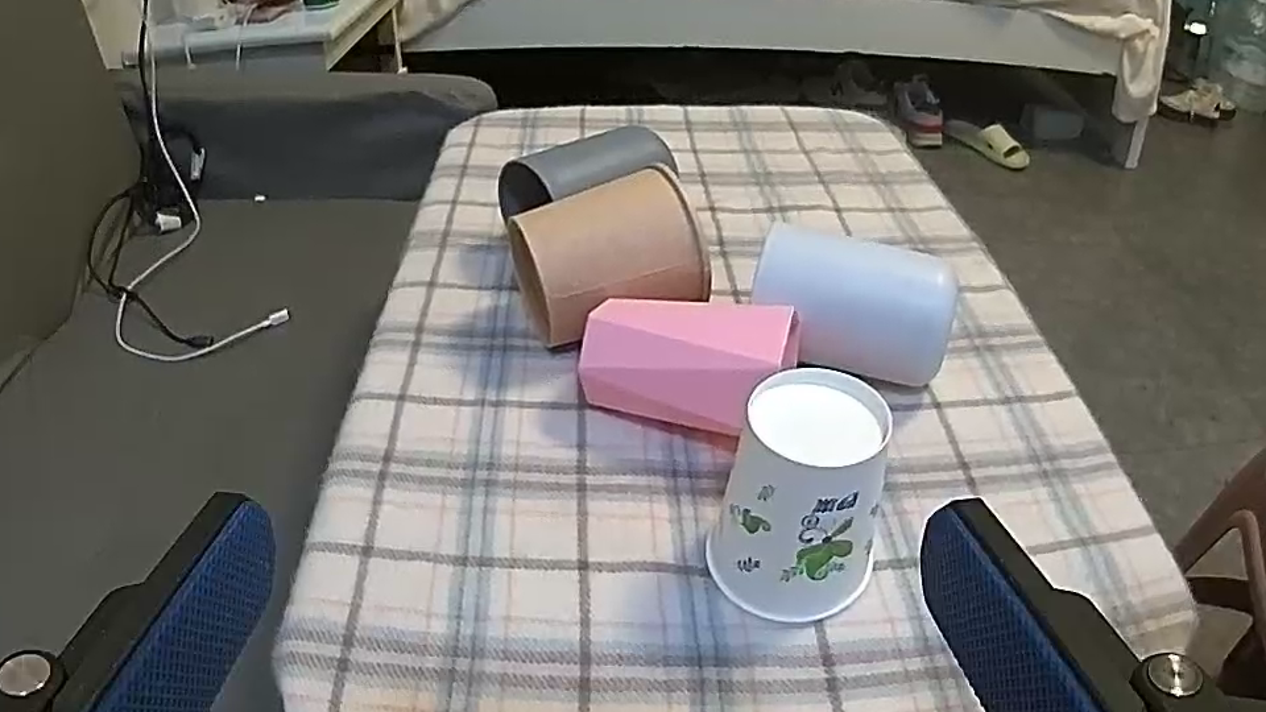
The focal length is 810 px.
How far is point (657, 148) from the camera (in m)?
0.52
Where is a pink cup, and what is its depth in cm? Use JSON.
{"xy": [687, 363], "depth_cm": 35.8}
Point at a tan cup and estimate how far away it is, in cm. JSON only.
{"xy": [621, 237], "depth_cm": 41.4}
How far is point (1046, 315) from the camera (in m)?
1.28
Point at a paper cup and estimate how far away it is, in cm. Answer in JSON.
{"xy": [790, 547], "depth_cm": 27.9}
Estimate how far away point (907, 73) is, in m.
1.94
